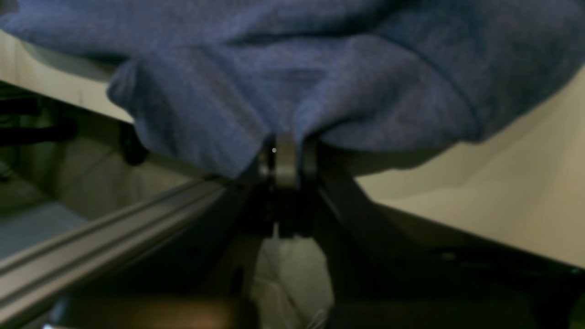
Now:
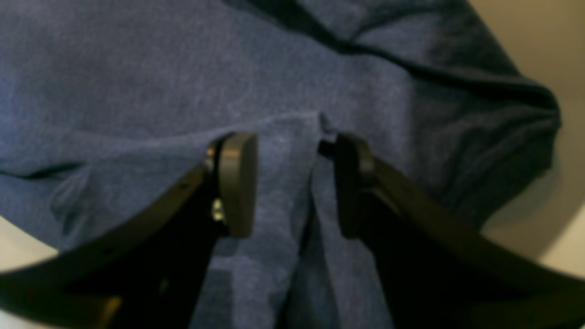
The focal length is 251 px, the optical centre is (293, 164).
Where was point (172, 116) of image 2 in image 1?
out of view
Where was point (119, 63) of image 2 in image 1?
out of view
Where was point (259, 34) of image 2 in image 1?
out of view
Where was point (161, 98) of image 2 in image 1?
out of view
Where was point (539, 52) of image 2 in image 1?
out of view
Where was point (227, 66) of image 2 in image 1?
out of view
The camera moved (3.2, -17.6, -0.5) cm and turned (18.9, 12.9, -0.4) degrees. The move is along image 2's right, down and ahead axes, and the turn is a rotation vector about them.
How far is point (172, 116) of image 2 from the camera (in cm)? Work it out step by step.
Match in image 1: out of view, so can't triangulate
Depth: about 15.8 cm
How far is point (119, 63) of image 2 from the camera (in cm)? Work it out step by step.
Match in image 1: out of view, so can't triangulate
Depth: about 16.4 cm
